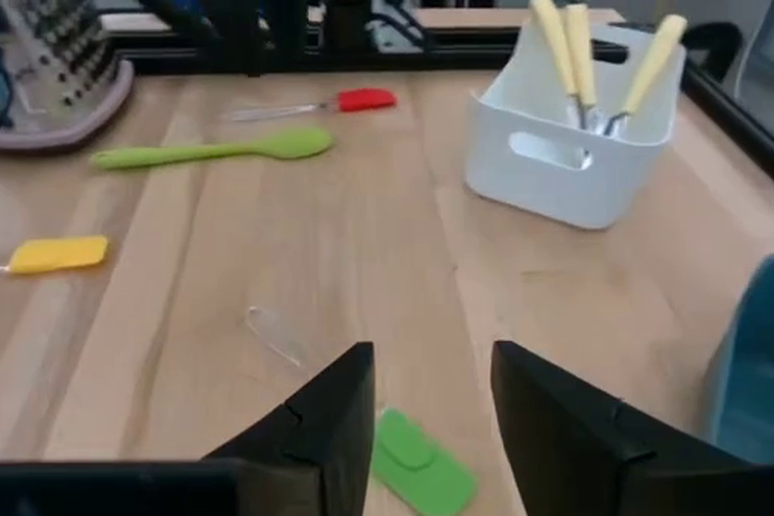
Would a rightward sideways sweep of the gripper, in the camera's view, be the direction that could clip the grater?
no

If the gripper moved a little to the right in this view, would it get closer to the grater?
no

